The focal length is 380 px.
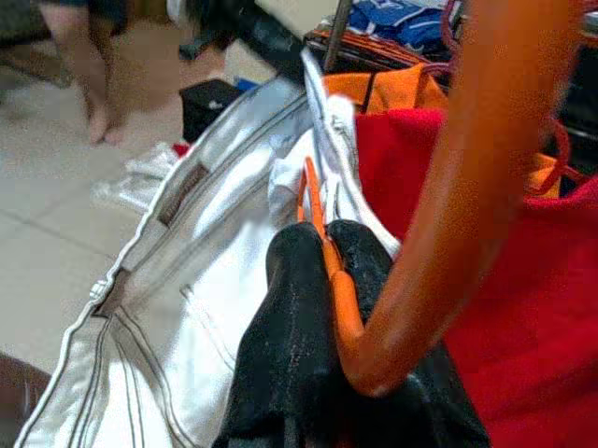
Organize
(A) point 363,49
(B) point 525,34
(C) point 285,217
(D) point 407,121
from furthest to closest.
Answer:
1. (A) point 363,49
2. (D) point 407,121
3. (C) point 285,217
4. (B) point 525,34

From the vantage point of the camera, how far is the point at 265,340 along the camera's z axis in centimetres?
5.9

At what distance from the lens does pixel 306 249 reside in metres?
0.076

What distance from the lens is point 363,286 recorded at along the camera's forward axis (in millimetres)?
64

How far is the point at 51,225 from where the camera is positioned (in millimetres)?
1082

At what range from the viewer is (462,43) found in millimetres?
49

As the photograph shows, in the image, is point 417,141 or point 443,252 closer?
point 443,252

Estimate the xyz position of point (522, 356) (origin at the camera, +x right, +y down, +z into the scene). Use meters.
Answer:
(0.212, 0.129, 0.354)

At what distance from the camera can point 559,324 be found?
1.077ft

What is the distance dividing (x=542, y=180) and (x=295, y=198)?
10.84 inches

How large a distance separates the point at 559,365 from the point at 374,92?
0.313m

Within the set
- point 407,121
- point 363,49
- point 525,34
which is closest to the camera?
point 525,34

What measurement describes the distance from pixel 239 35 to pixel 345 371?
258 millimetres

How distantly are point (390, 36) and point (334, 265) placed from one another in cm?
118.9

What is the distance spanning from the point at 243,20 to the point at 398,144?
0.167 metres

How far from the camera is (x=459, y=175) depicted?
0.163ft

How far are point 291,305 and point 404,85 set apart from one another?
0.377m

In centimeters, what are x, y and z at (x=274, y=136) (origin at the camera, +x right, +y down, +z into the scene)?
(-1.7, -5.8, 26.0)

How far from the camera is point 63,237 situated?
104.5cm

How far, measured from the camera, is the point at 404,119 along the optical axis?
0.325m

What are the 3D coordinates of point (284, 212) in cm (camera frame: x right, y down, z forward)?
(-0.6, -0.3, 15.6)

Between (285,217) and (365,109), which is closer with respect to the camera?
(285,217)

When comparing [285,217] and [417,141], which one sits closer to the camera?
[285,217]
